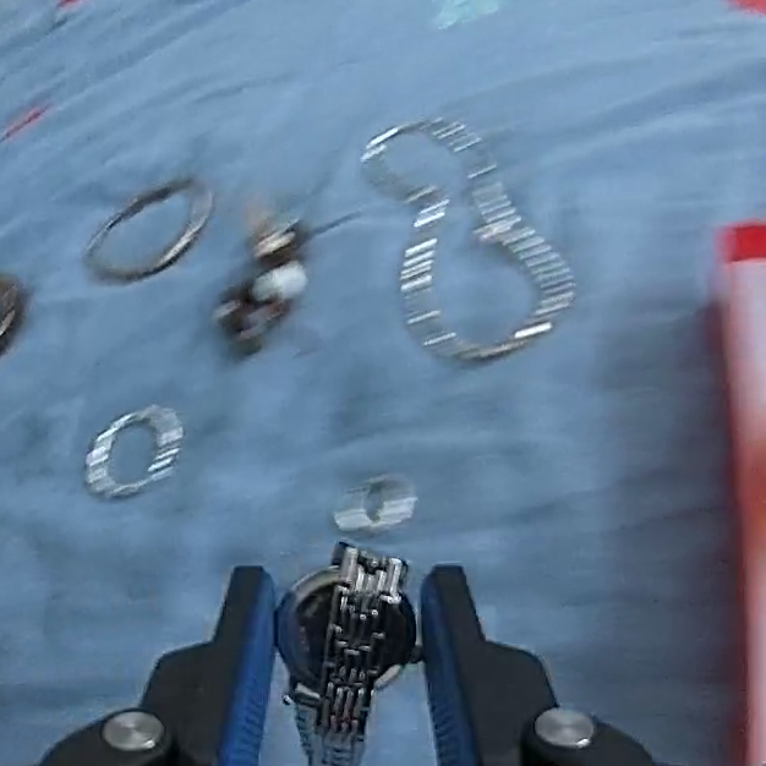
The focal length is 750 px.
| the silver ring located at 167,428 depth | 0.289 meters |
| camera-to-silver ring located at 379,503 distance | 0.239 meters |
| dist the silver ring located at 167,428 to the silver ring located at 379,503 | 0.098 meters |
